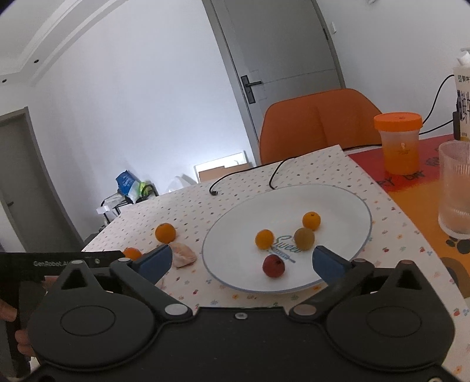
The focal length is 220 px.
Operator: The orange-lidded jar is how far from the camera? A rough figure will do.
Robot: The z-distance from the camera to the orange-lidded jar is 306 millimeters.
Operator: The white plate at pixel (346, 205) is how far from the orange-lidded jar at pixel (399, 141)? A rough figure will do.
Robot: Taking depth into account, the orange-lidded jar and the white plate are 184 millimeters apart.
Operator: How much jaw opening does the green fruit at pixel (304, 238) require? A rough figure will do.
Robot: For the green fruit at pixel (304, 238), the width is 25 millimeters.
